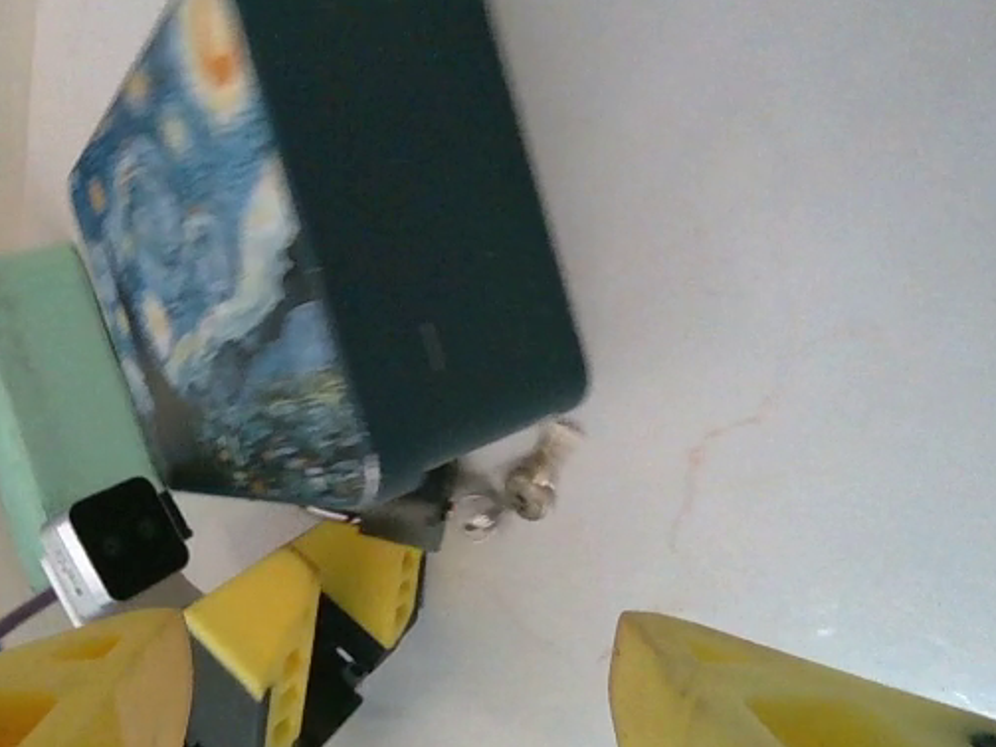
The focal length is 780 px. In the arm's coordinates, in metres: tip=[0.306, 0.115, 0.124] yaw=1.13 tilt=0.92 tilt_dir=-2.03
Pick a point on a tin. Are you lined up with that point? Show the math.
Tin: pixel (355, 232)
Going straight down, the gripper lands at: (851, 392)
Offset right in the picture ≈ -0.086 m
Offset up in the picture ≈ 0.023 m
Picture right, in the arm's axes = (cos(yaw), sin(yaw)) = (cos(1.13), sin(1.13)) = (0.427, 0.904)
Picture up, in the arm's axes = (-sin(yaw), cos(yaw)) = (-0.904, 0.427)
Move = offset right · picture right + offset up · picture up = -0.086 · (0.427, 0.904) + 0.023 · (-0.904, 0.427) = (-0.058, -0.068) m
New position = tip + move = (0.306, 0.115) + (-0.058, -0.068) = (0.248, 0.047) m
Length of the move = √((-0.058)² + (-0.068)²) = 0.089 m
Lined up (within 0.02 m)? 0.089 ≥ 0.02, so no
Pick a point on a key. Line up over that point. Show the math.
Key: pixel (545, 466)
Going straight down, the gripper lands at: (851, 392)
Offset right in the picture ≈ -0.076 m
Offset up in the picture ≈ -0.057 m
Picture right, in the arm's axes = (cos(yaw), sin(yaw)) = (cos(1.13), sin(1.13)) = (0.427, 0.904)
Picture up, in the arm's axes = (-sin(yaw), cos(yaw)) = (-0.904, 0.427)
Move = offset right · picture right + offset up · picture up = -0.076 · (0.427, 0.904) + (-0.057) · (-0.904, 0.427) = (0.019, -0.093) m
New position = tip + move = (0.306, 0.115) + (0.019, -0.093) = (0.325, 0.022) m
Length of the move = √(0.019² + (-0.093)²) = 0.095 m
Lined up already (within 0.02 m)? 0.095 ≥ 0.02, so no
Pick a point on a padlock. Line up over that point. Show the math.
Padlock: pixel (414, 516)
Going straight down, the gripper lands at: (851, 392)
Offset right in the picture ≈ -0.112 m
Offset up in the picture ≈ -0.087 m
Picture right, in the arm's axes = (cos(yaw), sin(yaw)) = (cos(1.13), sin(1.13)) = (0.427, 0.904)
Picture up, in the arm's axes = (-sin(yaw), cos(yaw)) = (-0.904, 0.427)
Move = offset right · picture right + offset up · picture up = -0.112 · (0.427, 0.904) + (-0.087) · (-0.904, 0.427) = (0.031, -0.138) m
New position = tip + move = (0.306, 0.115) + (0.031, -0.138) = (0.337, -0.023) m
Length of the move = √(0.031² + (-0.138)²) = 0.141 m
Lined up already (within 0.02 m)? 0.141 ≥ 0.02, so no
